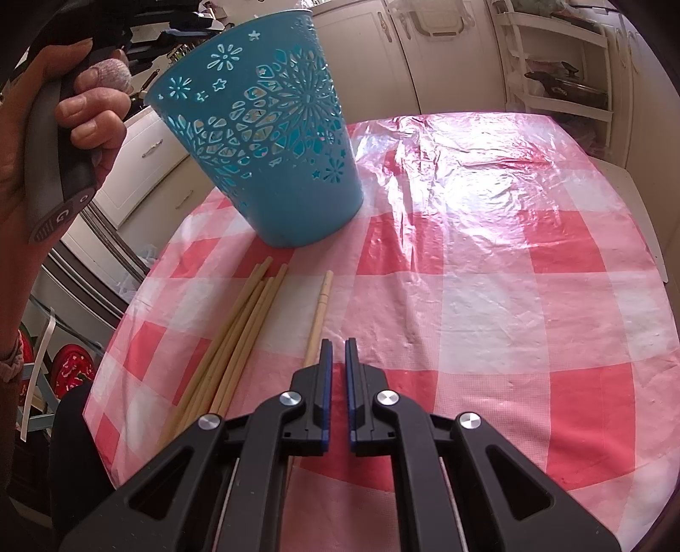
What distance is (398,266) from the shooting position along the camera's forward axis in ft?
0.506

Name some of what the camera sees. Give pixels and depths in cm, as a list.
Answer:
- tabletop (488, 306): 11.8 cm
- lone chopstick (321, 309): 15.3 cm

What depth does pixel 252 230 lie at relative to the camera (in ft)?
0.800

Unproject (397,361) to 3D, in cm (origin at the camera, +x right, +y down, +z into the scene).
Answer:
(2.7, 3.7, 11.8)

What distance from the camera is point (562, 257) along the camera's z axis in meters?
0.113

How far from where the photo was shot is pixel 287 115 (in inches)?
4.78

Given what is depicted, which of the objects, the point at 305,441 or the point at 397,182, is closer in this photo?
the point at 305,441

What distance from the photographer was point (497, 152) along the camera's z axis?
0.631 ft

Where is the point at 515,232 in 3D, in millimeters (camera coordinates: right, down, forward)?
(112, -33, 137)

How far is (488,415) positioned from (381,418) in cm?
5.2

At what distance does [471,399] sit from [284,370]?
0.096 metres

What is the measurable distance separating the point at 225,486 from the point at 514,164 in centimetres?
27.8

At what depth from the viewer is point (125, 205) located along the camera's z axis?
0.809 metres

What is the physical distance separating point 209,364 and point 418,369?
0.129 metres

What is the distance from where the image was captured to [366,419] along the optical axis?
74 millimetres

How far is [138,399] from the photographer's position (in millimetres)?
155

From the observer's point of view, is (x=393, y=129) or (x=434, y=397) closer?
(x=434, y=397)

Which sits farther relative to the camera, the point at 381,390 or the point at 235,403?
the point at 235,403
